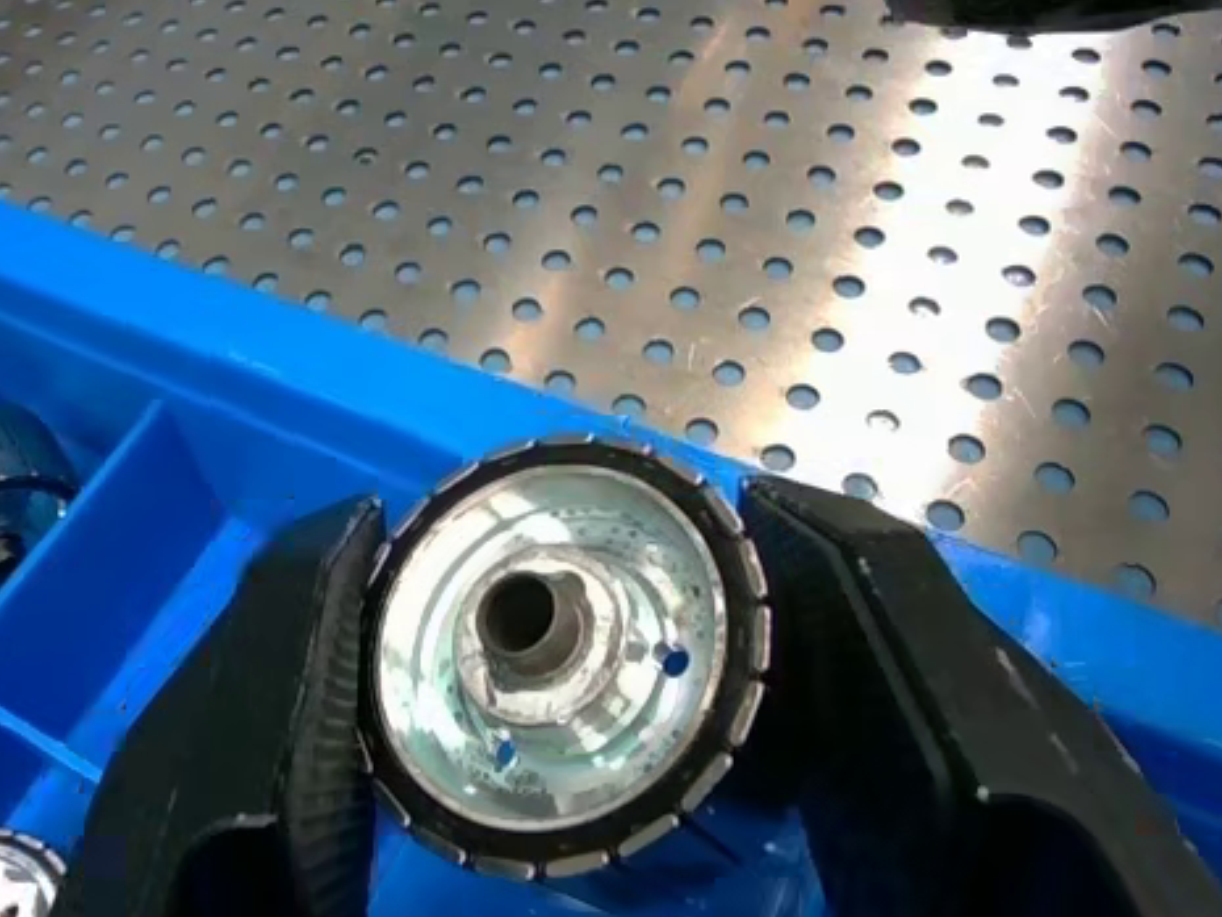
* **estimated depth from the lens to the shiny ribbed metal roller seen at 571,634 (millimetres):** 85
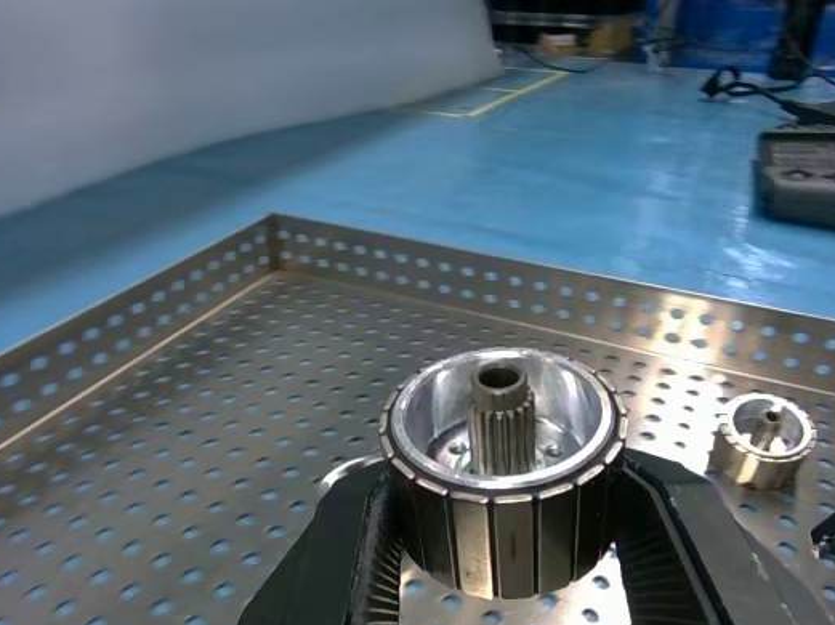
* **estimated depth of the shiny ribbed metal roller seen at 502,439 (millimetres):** 90
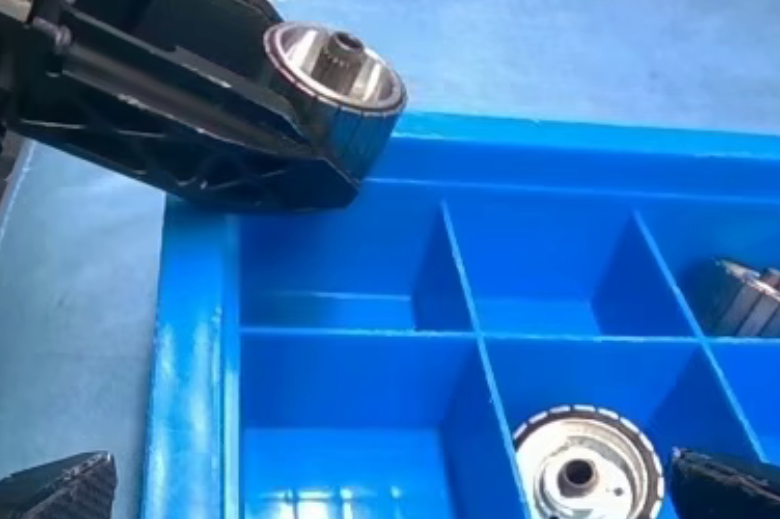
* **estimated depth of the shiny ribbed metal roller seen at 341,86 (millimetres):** 172
